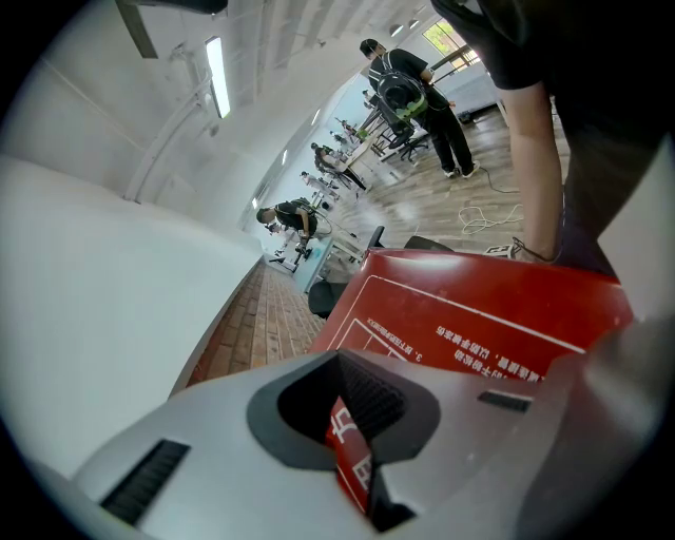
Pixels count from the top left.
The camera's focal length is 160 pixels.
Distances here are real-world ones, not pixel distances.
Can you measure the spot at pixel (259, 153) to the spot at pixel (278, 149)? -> ~40.3 cm
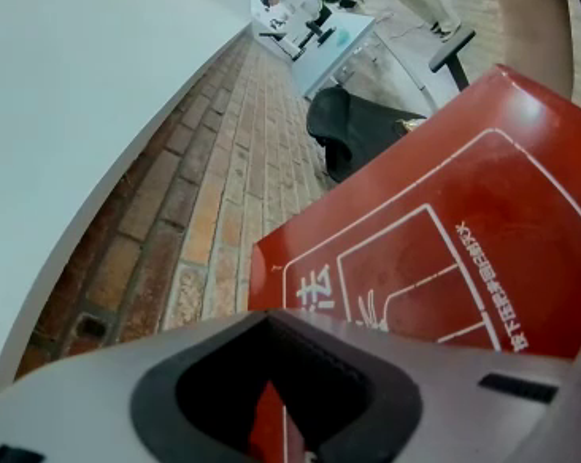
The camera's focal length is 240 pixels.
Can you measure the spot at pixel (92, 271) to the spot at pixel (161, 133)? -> ~36.0 cm
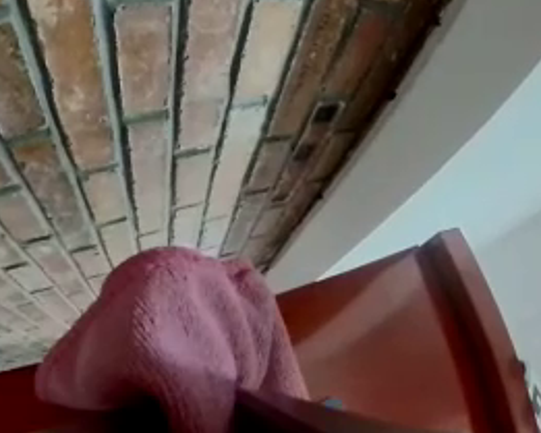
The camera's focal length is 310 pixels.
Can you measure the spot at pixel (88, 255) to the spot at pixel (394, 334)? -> ~48.1 cm
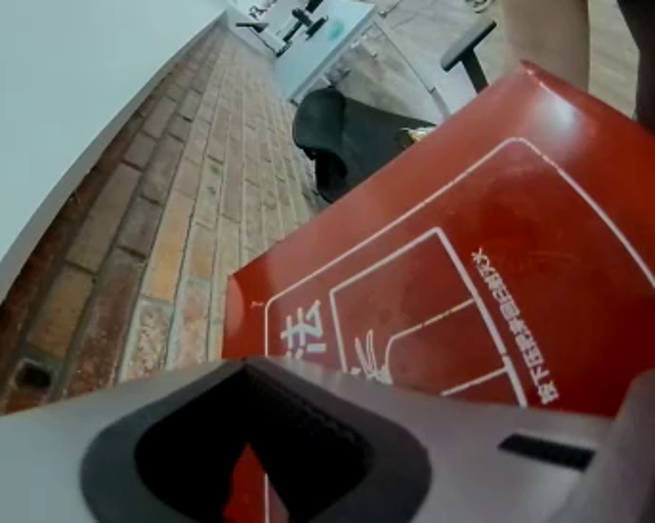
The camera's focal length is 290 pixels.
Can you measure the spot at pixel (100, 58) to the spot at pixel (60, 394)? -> ~49.6 cm
